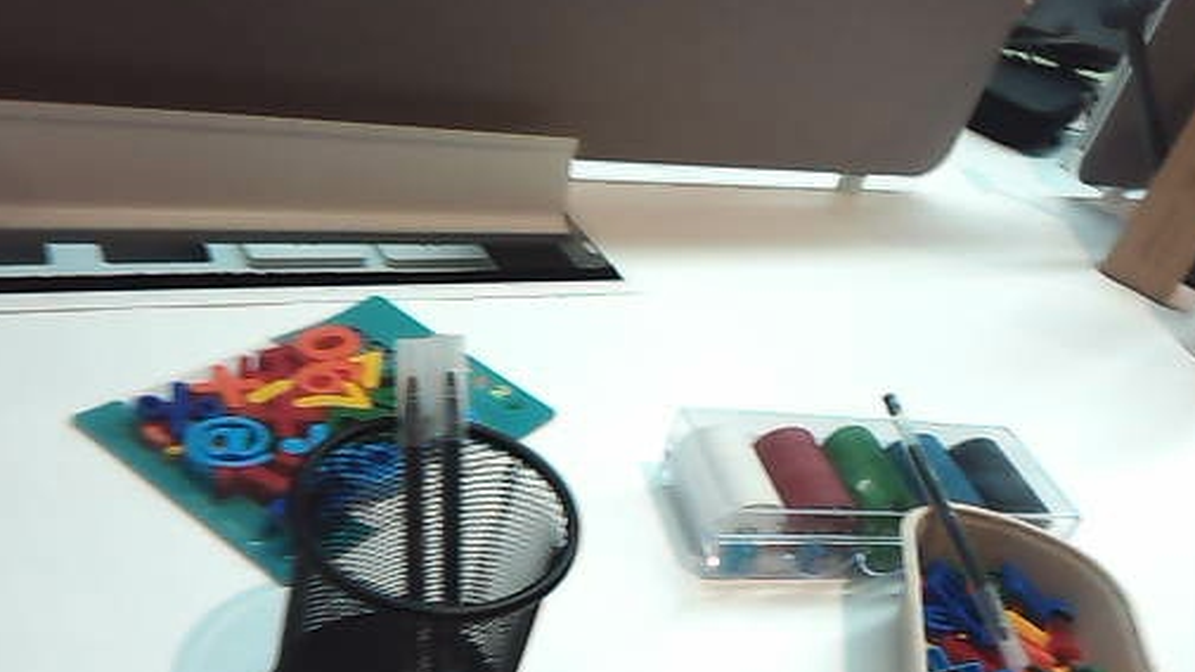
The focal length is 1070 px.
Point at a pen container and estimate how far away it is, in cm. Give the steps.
Location: (434, 550)
Endpoints: (289, 598), (528, 632)
Apparent size = √((528 − 289)² + (632 − 598)²) = 241 px
Real size ≈ 7.5 cm
Distance = focal length × real size ÷ apparent size = 1070 × 7.5 ÷ 241 = 33.3 cm
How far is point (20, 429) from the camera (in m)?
0.44
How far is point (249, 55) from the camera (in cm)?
62.1
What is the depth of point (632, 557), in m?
0.49
